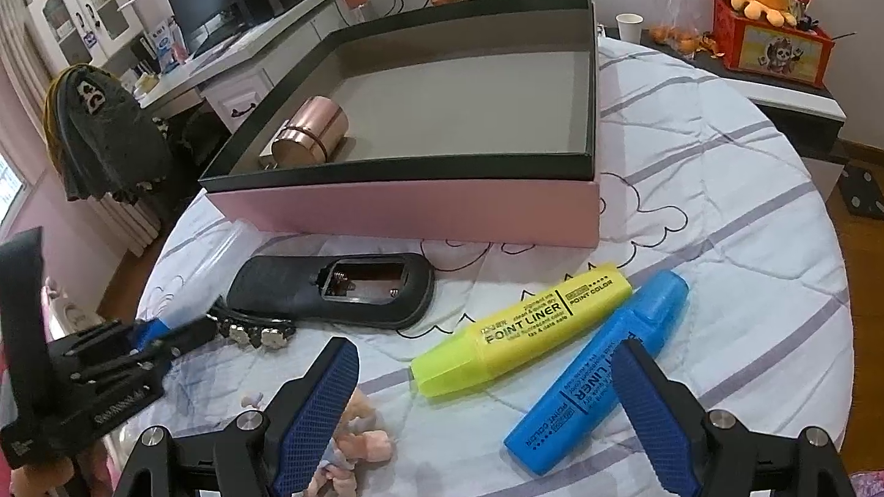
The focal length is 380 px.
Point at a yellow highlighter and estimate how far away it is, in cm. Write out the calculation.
Pixel: (511, 338)
Edges: (510, 307), (535, 359)
Span in pixels = sqrt((535 - 510)**2 + (359 - 307)**2) = 58 px
Actual span ~ 2.5 cm
Depth = focal length * actual span / span in pixels = 380 * 2.5 / 58 = 16.4 cm
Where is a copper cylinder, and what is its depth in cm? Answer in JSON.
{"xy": [311, 136], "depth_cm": 24.9}
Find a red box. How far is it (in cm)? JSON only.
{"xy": [752, 45], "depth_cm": 66.9}
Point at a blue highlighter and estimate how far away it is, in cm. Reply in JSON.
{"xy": [582, 396], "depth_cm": 13.3}
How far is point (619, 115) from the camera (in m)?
0.241
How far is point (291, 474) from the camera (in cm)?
6.4
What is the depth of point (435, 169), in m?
0.169
